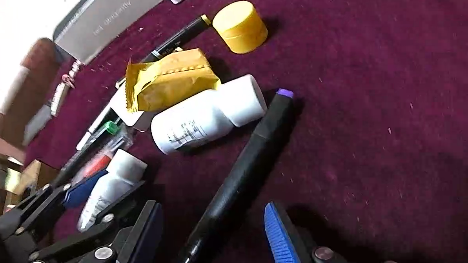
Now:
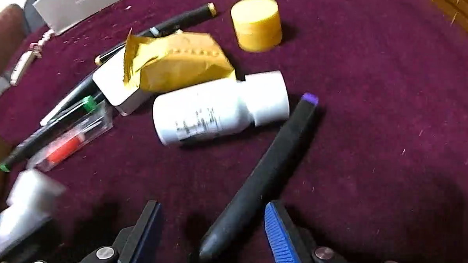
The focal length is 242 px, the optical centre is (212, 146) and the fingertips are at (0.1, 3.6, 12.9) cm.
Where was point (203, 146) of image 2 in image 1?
[200, 150]
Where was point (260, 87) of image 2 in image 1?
[231, 94]
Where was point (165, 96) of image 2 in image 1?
[160, 115]
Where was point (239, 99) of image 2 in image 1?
[214, 109]
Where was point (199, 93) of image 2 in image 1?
[184, 107]
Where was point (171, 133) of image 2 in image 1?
[167, 144]
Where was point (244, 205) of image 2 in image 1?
[224, 201]
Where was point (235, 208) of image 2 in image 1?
[217, 205]
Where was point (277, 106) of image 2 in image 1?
[250, 107]
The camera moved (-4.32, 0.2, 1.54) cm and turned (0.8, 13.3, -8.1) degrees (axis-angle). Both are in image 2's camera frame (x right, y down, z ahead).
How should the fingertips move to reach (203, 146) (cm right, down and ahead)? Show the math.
In image 1: (200, 150)
Lens distortion: small
Corrected for the turn = (200, 150) rotated by (-0.8, -13.3, 8.1) degrees = (141, 148)
Disparity in x = 141 - 203 = -62 px
Pixels from centre = 141 - 212 = -71 px
Depth = (focal length * move right - pixels from centre * move ahead) / disparity = (242 * (-4.32) - (-71) * 1.54) / (-62) = (-1045.44 - (-109.34)) / (-62) = -936.1 / (-62) = 15.1 cm
Right of the camera = (x - centre x) * depth / focal length = (203 - 212) * 15.1 / 242 = -0.6 cm
Down from the camera = (y - centre y) * depth / focal length = (146 - 146) * 15.1 / 242 = 0.0 cm
From the fingertips = (right, down, depth) - fingertips = (-0.6, 0.0, 15.1) - (0.1, 3.6, 12.9) = (-0.7, -3.6, 2.2) cm
Between the fingers? no
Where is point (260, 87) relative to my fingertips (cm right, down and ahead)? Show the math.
In image 1: (231, 94)
Lens distortion: small
Corrected for the turn = (231, 94) rotated by (-0.8, -13.3, 8.1) degrees = (182, 96)
Disparity in x = 182 - 260 = -78 px
Pixels from centre = 182 - 212 = -30 px
Depth = (focal length * move right - pixels from centre * move ahead) / disparity = (242 * (-4.32) - (-30) * 1.54) / (-78) = (-1045.44 - (-46.2)) / (-78) = -999.24 / (-78) = 12.8 cm
Right of the camera: about 2.7 cm
Down from the camera: about -3.2 cm
From the fingertips = (right, down, depth) - fingertips = (2.7, -3.2, 12.8) - (0.1, 3.6, 12.9) = (2.6, -6.8, -0.1) cm
Between the fingers? no
